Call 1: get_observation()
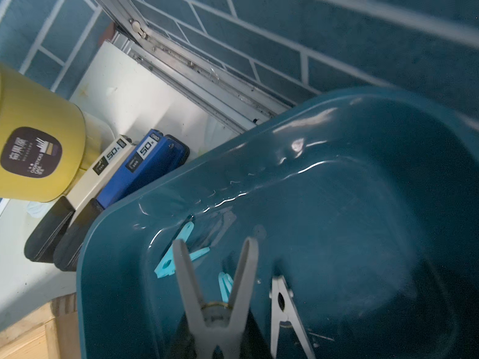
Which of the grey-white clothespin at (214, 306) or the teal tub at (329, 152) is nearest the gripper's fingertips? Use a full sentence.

The fingertips lie closer to one of the grey-white clothespin at (214, 306) and the teal tub at (329, 152): the grey-white clothespin.

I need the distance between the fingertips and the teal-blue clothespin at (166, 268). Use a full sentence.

The separation between the fingertips and the teal-blue clothespin at (166, 268) measures 11.1 cm.

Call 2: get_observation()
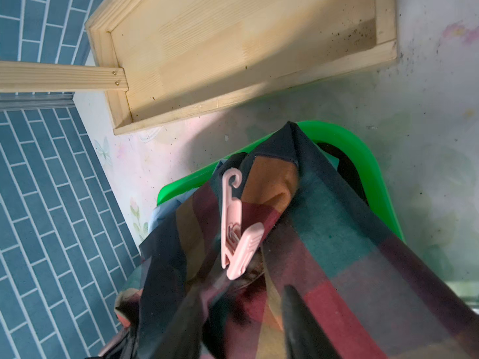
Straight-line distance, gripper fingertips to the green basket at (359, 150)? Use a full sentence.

The Euclidean distance from the gripper fingertips to the green basket at (359, 150) is 16.5 cm.

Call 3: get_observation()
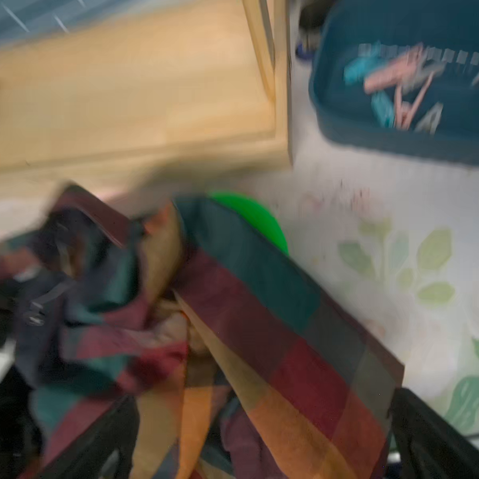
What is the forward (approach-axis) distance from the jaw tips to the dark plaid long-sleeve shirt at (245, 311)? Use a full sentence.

Along the tool axis, the dark plaid long-sleeve shirt at (245, 311) sits beyond the tool tip by 8.6 cm.

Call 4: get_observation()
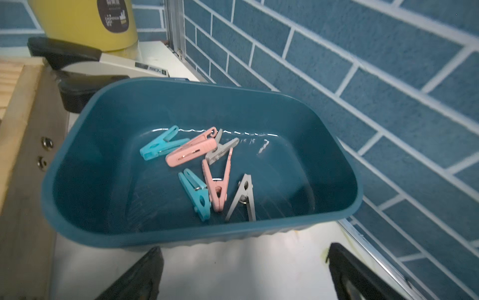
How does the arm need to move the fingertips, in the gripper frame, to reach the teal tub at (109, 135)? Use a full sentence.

I can touch the teal tub at (109, 135) with my fingertips by moving 12.5 cm to the left, 3.3 cm up and 8.5 cm forward.

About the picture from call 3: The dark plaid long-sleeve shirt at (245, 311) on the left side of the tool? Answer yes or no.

Yes.

